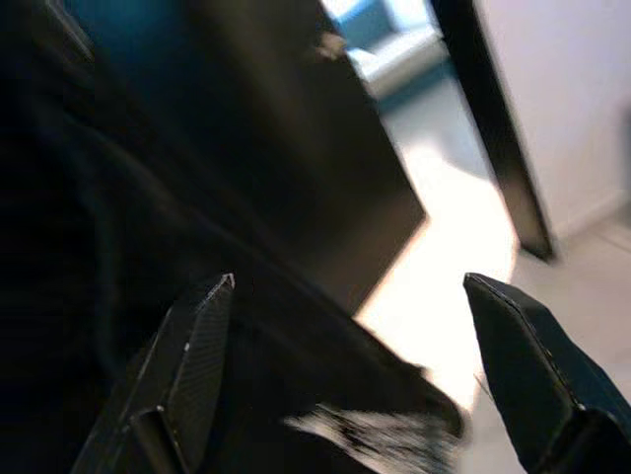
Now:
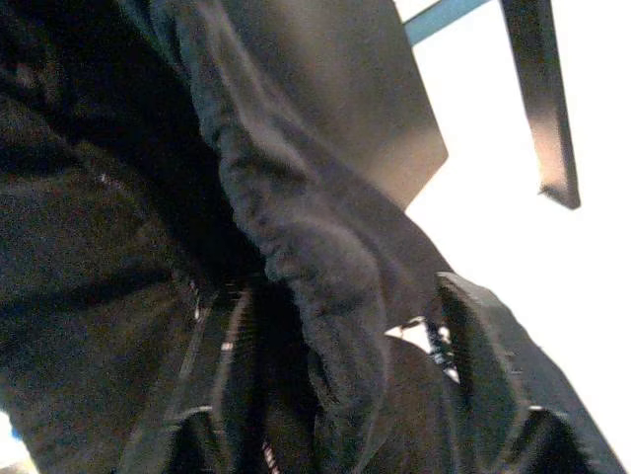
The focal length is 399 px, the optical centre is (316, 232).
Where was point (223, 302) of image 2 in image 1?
on the gripper
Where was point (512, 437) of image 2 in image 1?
on the gripper
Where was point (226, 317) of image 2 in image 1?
on the gripper
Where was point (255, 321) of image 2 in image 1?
on the gripper
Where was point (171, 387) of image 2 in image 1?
on the gripper
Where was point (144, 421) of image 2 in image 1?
on the gripper
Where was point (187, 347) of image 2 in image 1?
on the gripper
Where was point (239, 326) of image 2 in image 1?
on the gripper
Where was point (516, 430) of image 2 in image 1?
on the gripper
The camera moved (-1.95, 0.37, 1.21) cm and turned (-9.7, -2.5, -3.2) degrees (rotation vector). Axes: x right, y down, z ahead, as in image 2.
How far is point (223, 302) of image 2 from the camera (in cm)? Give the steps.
In image 1: it moves with the camera, so can't triangulate
Depth ≈ 8.8 cm
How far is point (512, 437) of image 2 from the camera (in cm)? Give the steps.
In image 1: it moves with the camera, so can't triangulate
Depth ≈ 6.7 cm
